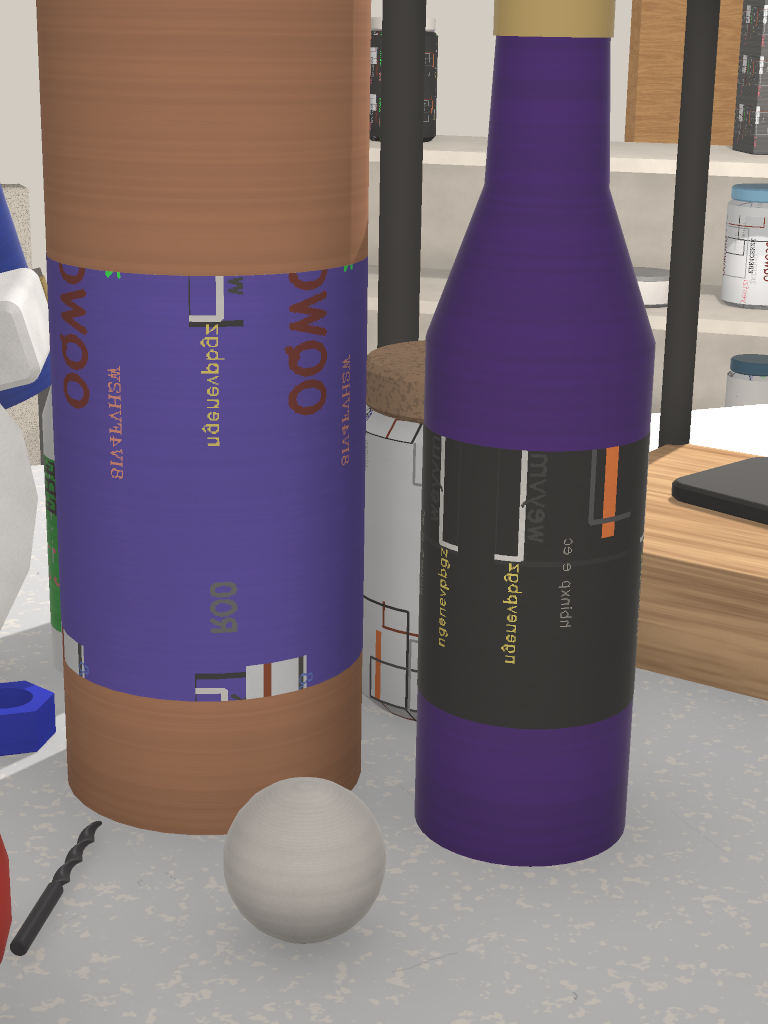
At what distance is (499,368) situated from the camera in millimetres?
411

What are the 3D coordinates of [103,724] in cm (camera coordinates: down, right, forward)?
(5.9, -7.8, 46.2)

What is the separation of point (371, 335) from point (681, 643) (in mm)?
1622

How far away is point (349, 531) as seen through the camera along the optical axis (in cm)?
46.3

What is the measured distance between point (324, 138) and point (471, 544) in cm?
11.0

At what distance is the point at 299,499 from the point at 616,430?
86 millimetres

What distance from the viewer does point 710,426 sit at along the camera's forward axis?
0.94 m

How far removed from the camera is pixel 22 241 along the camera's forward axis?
3.06 meters

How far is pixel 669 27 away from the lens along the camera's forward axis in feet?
10.48

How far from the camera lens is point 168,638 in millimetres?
445

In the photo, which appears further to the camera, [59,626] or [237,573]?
[59,626]

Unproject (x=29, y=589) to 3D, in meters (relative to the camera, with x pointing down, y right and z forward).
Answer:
(0.031, -0.140, 0.655)

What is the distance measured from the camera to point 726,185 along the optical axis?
1.99 m

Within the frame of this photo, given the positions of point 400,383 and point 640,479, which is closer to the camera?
point 640,479

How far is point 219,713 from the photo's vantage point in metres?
0.45

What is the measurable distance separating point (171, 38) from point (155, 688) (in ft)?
0.56

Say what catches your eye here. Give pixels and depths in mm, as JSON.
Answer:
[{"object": "bottle", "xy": [535, 471], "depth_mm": 416}]

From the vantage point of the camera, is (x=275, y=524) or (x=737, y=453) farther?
(x=737, y=453)
